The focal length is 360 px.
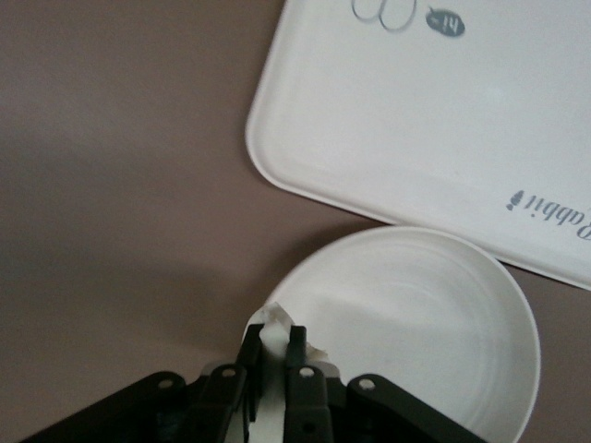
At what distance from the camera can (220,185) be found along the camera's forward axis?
23.1 centimetres

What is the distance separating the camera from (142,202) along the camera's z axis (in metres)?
0.23

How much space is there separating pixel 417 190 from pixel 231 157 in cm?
12.8

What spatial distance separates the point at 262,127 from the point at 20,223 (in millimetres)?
161

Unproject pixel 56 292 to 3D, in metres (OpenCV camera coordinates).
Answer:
(-0.153, 0.042, 0.224)

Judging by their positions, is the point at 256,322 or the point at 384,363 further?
the point at 384,363

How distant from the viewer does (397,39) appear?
0.775 feet

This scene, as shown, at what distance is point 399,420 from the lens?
0.10m

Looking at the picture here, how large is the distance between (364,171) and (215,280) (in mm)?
123

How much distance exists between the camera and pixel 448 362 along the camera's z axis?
0.842ft

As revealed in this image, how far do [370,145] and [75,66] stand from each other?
191 mm

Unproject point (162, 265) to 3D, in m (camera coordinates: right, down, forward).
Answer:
(-0.088, 0.026, 0.231)

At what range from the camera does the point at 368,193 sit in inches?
9.53

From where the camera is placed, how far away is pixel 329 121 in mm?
235

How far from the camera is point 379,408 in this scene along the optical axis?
101mm

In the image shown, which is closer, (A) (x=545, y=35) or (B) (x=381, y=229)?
(B) (x=381, y=229)

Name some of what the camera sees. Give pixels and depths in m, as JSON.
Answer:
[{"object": "plate", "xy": [416, 323], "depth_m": 0.252}]

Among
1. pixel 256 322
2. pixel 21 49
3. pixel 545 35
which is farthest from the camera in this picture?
pixel 545 35
